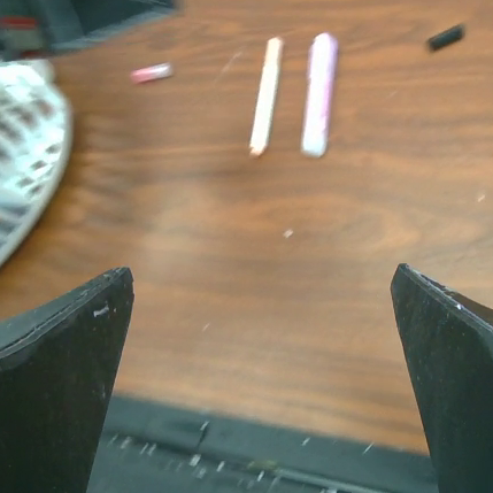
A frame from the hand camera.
Question: Given the gripper's current pointing direction, how far ahead of the fingertips is the lilac pen near column 322, row 55? Answer in millimeters.
Answer: 308 millimetres

Question: How far apart are the jaw tips and the white pen near column 271, row 64? Answer in millimeters.
Answer: 345 millimetres

Question: does the gripper need to shift right to line up with the lilac pen near column 322, row 55
Answer: yes

